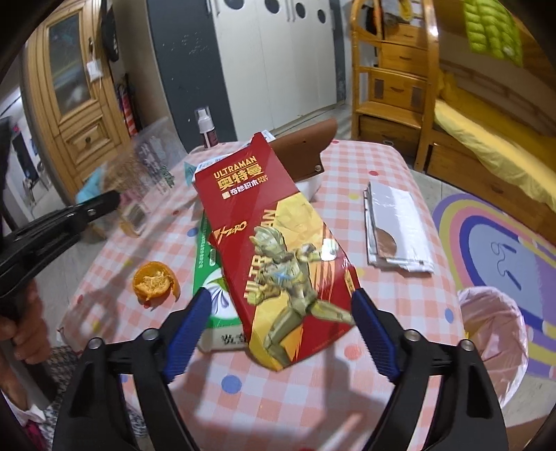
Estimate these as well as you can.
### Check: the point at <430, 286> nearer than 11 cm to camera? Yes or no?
No.

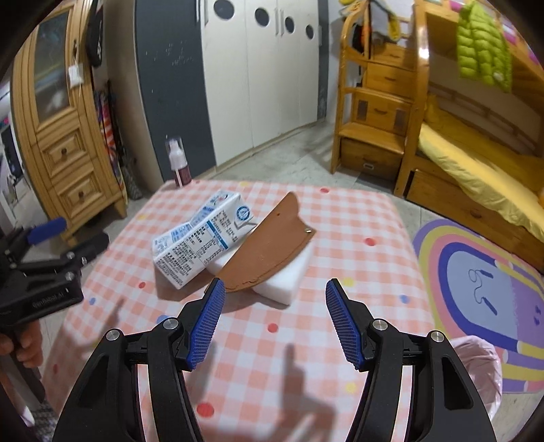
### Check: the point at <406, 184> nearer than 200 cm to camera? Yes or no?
Yes.

